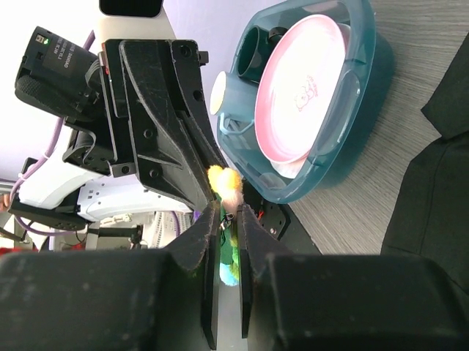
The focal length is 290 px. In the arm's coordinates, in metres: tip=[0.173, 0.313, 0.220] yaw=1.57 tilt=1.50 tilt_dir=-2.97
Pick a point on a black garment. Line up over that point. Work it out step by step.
Black garment: pixel (429, 224)
Where the gripper would land: (463, 251)
Gap right in the picture ~ -0.018 m
Gap up in the picture ~ 0.026 m
Picture right, in the arm's axes = (cos(yaw), sin(yaw)) = (cos(1.57), sin(1.57)) = (0.001, 1.000)
Picture up, in the arm's axes = (-sin(yaw), cos(yaw)) = (-1.000, 0.001)
Move = gap right * picture right + gap up * picture up = -0.018 * (0.001, 1.000) + 0.026 * (-1.000, 0.001) = (-0.026, -0.018) m
Goal = tip + move = (0.173, 0.313) + (-0.026, -0.018) = (0.147, 0.295) m
Distance to move = sqrt((-0.026)**2 + (-0.018)**2) = 0.032 m
Already lined up (within 0.02 m)? 0.032 >= 0.02, so no
